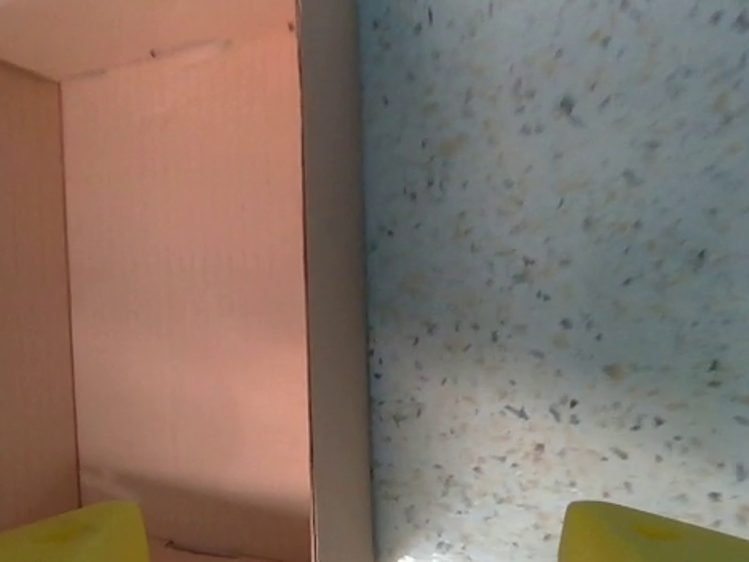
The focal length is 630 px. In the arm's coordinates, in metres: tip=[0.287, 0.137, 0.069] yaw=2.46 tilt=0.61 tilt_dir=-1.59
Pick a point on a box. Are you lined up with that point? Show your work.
Box: pixel (96, 257)
Going straight down, the gripper lands at: (452, 446)
Offset right in the image ≈ -0.110 m
Offset up in the image ≈ 0.050 m
Image right, in the arm's axes = (cos(yaw), sin(yaw)) = (cos(2.46), sin(2.46)) = (-0.777, 0.630)
Image up, in the arm's axes = (-sin(yaw), cos(yaw)) = (-0.630, -0.777)
Move = offset right * image right + offset up * image up = -0.110 * (-0.777, 0.630) + 0.050 * (-0.630, -0.777) = (0.054, -0.108) m
Goal = tip + move = (0.287, 0.137) + (0.054, -0.108) = (0.341, 0.029) m
Length of the move = sqrt(0.054^2 + (-0.108)^2) = 0.121 m
Lined up (within 0.02 m)? 0.121 >= 0.02, so no
